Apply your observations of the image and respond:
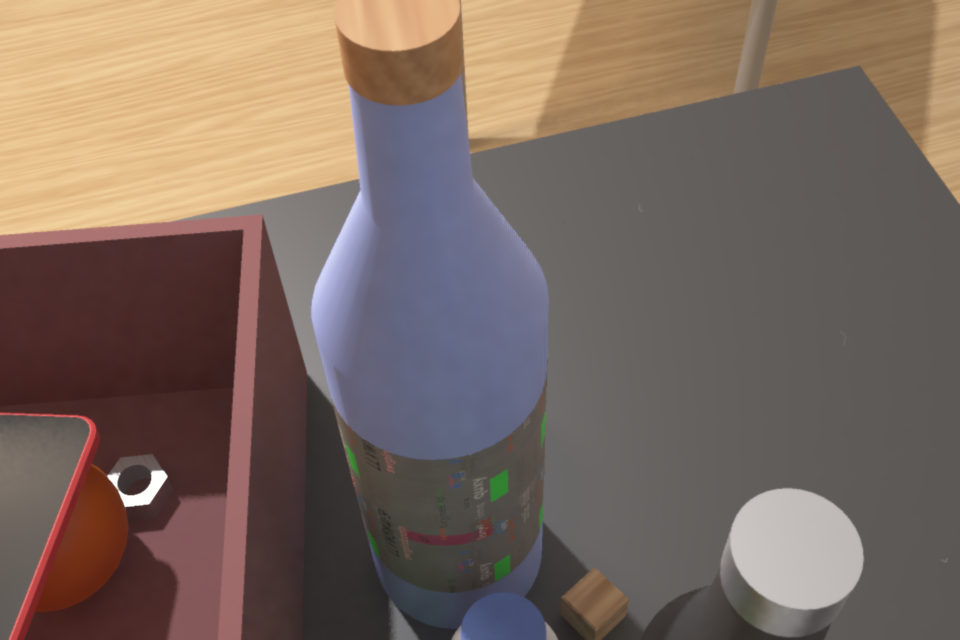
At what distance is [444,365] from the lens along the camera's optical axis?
1.093 ft

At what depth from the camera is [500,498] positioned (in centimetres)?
40.4

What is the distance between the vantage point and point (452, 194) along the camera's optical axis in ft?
0.999

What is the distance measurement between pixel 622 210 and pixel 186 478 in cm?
27.3

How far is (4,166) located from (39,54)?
241 mm

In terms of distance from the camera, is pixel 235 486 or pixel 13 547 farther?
pixel 13 547

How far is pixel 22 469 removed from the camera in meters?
0.454

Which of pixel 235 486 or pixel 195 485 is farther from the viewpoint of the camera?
pixel 195 485

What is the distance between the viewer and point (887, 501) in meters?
0.518

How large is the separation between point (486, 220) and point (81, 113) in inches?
59.65

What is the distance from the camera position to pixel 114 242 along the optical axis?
46.9cm

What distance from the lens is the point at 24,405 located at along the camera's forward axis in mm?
560

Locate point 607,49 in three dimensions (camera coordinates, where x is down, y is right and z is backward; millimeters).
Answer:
(-415, 196, -1735)

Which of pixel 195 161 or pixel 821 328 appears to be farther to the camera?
pixel 195 161

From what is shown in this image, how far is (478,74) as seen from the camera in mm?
1711

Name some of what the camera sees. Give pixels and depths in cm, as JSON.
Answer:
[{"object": "bottle", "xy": [432, 329], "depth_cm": 32.7}, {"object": "cube", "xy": [594, 606], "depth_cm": 47.3}]

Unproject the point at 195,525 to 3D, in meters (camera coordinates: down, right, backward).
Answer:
(0.094, -0.130, -0.518)

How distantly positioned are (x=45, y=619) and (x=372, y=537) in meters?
0.158
